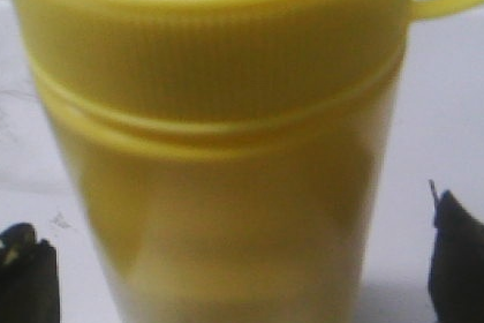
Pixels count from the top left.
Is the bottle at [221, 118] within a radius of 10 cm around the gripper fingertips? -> Yes
